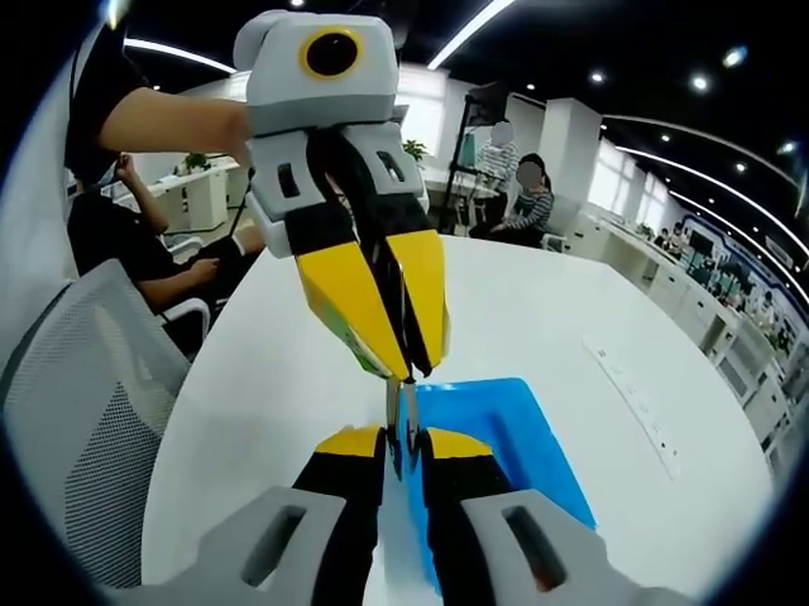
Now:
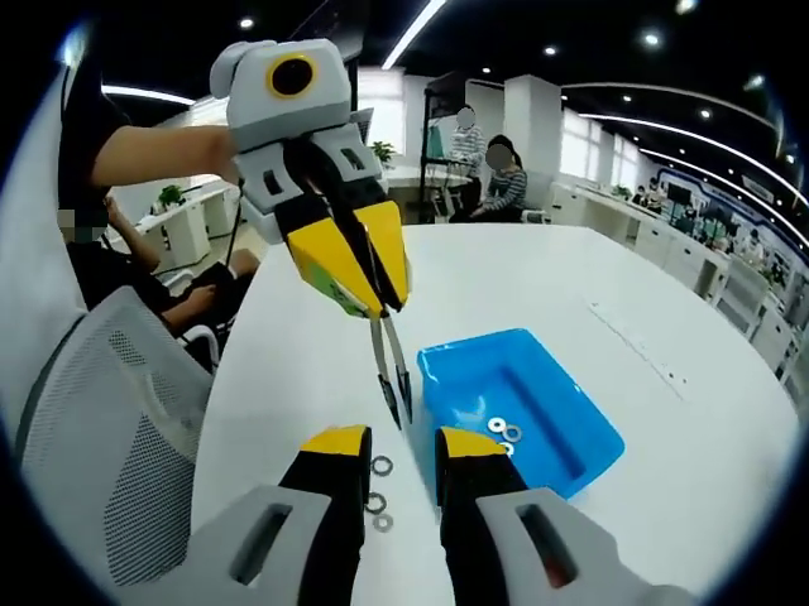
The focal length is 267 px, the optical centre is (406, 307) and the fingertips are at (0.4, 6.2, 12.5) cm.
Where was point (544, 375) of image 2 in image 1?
[531, 432]
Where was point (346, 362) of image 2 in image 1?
[338, 377]
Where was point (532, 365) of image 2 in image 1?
[522, 419]
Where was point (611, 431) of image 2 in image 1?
[584, 509]
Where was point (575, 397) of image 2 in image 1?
[557, 462]
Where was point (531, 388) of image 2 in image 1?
[516, 443]
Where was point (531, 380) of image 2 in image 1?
[517, 435]
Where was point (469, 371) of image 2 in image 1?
[460, 414]
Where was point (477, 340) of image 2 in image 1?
[474, 384]
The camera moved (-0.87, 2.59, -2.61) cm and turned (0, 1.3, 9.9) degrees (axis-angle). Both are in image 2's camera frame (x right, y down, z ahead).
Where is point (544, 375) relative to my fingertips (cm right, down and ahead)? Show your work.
Same point in image 1: (531, 432)
Lens distortion: too large to triangulate
Depth by eye: about 22.8 cm
Right of the camera: about 13.3 cm
Down from the camera: about 6.6 cm
Offset = (right, down, depth) - fingertips = (13.3, 6.6, 22.8) - (0.4, 6.2, 12.5) = (12.9, 0.4, 10.3) cm
Is that point where the fingertips would close? no
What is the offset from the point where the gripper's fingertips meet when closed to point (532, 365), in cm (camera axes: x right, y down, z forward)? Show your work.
Same point in image 1: (522, 419)
Lens distortion: too large to triangulate
Depth by eye: about 24.4 cm
Right of the camera: about 12.7 cm
Down from the camera: about 5.8 cm
Offset = (right, down, depth) - fingertips = (12.7, 5.8, 24.4) - (0.4, 6.2, 12.5) = (12.3, -0.4, 11.9) cm
Is that point where the fingertips would close? no
